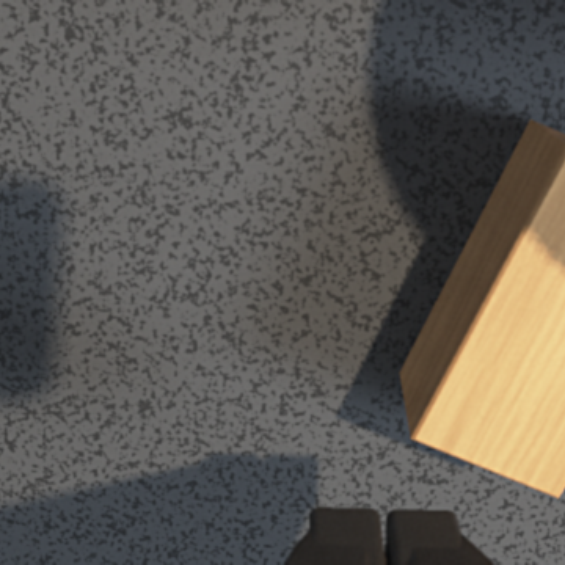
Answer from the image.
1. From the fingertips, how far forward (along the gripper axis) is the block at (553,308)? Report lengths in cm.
1.6
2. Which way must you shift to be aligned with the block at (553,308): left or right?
right
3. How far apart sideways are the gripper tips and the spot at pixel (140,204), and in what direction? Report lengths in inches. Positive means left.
1.7
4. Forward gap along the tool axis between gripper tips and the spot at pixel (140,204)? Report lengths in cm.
4.3
